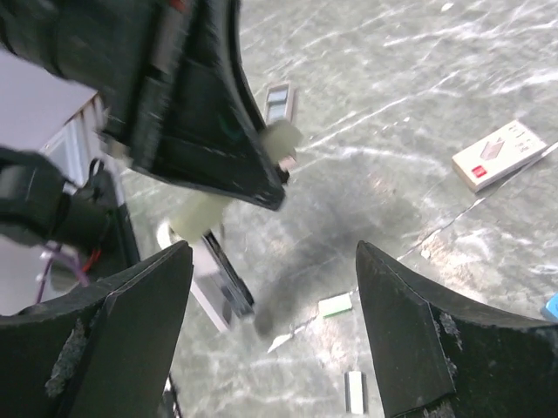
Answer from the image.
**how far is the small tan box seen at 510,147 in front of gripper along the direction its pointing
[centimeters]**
11.3

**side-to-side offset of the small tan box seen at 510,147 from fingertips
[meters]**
right: 0.170

